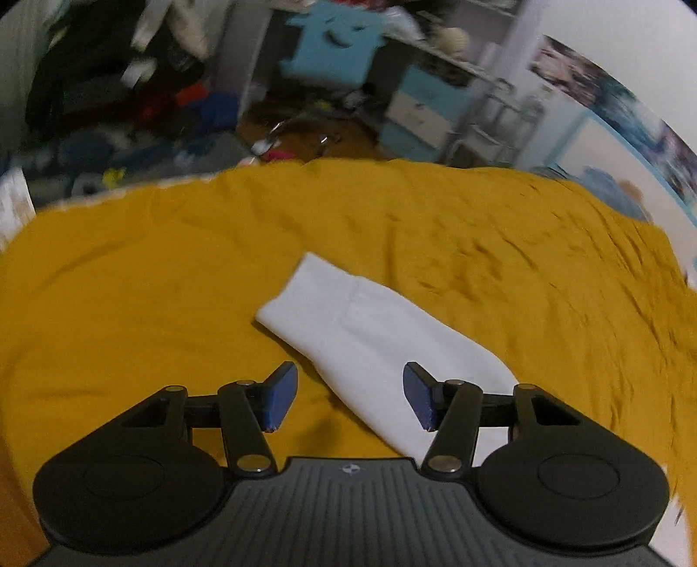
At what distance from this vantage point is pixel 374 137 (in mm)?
1868

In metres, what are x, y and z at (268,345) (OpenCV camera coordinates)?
(-0.057, 0.038, 0.219)

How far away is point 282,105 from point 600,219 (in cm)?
174.7

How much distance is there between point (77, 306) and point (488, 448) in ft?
1.112

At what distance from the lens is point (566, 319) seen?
0.456 meters

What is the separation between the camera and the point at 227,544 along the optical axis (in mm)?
38

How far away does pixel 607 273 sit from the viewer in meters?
0.756

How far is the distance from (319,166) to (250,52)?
1507 millimetres

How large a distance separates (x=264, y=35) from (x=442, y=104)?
40.27 inches

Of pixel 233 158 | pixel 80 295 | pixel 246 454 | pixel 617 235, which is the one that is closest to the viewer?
pixel 246 454

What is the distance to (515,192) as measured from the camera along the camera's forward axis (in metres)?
0.673

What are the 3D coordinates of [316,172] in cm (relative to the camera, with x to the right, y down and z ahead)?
(-3.9, -13.8, 36.0)

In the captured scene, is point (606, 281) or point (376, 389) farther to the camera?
point (606, 281)

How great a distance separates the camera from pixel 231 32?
1289mm

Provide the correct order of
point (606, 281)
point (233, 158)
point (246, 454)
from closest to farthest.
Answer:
point (246, 454)
point (606, 281)
point (233, 158)

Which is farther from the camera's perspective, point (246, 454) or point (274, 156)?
point (274, 156)

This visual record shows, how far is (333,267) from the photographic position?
284 millimetres

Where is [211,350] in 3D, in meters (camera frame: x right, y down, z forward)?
(-0.093, 0.040, 0.200)

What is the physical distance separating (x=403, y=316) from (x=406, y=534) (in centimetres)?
24.9

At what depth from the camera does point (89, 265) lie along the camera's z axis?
0.189m

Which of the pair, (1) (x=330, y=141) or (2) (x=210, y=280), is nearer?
(2) (x=210, y=280)

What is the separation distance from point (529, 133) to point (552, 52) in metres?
0.596

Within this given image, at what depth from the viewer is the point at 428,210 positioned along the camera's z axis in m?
0.435
